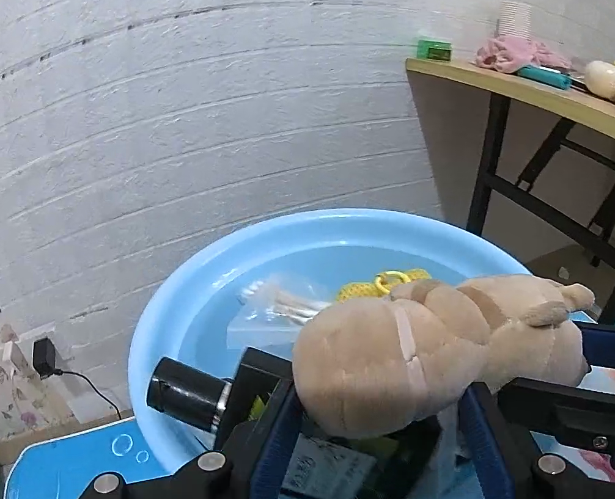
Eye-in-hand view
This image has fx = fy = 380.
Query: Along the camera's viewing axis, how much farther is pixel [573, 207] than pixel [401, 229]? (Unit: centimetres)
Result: 57.0 centimeters.
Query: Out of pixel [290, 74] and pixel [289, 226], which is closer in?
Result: Pixel [289, 226].
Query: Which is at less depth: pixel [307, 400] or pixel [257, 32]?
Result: Pixel [307, 400].
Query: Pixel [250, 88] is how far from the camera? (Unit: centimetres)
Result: 58.9 centimeters.
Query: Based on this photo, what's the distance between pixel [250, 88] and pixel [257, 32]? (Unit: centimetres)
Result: 9.7 centimeters.
